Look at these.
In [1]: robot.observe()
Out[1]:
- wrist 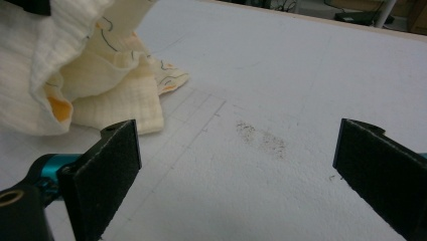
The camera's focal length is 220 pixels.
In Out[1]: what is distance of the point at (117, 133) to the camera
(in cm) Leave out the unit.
7.8
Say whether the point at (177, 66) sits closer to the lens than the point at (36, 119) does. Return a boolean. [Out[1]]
False
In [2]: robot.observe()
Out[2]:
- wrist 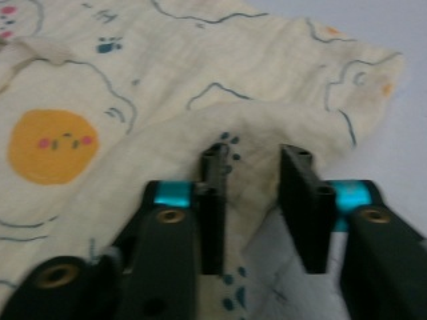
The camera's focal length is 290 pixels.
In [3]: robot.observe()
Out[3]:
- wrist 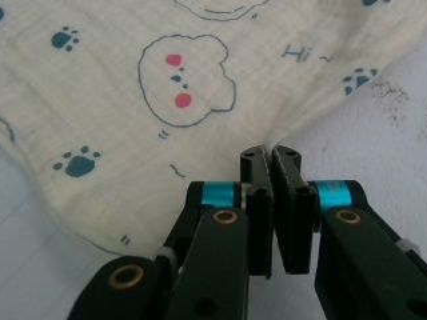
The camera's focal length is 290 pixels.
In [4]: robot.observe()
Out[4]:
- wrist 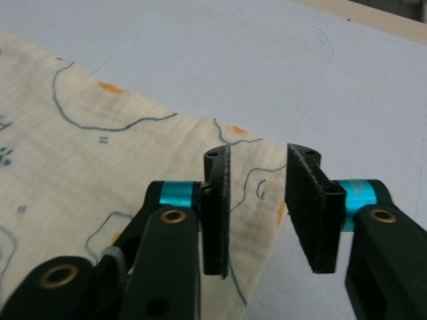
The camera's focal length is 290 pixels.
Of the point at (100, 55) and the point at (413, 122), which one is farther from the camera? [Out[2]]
point at (100, 55)
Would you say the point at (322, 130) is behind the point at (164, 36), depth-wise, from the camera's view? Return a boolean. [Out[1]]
False
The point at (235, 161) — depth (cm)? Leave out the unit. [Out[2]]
11.2
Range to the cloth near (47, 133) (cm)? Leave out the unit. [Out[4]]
16.3
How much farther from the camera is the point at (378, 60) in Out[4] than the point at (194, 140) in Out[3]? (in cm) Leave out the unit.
8.2
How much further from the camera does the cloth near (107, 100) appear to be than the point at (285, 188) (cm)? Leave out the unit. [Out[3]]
5.8
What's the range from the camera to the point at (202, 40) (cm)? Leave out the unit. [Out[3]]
15.0
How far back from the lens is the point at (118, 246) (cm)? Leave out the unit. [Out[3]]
10.8
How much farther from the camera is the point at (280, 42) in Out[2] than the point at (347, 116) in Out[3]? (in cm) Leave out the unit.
4.2
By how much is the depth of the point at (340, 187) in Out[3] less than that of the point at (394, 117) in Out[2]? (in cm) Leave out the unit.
5.0
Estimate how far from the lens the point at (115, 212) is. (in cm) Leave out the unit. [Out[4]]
13.8
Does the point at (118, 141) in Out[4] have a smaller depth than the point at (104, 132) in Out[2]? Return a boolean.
False
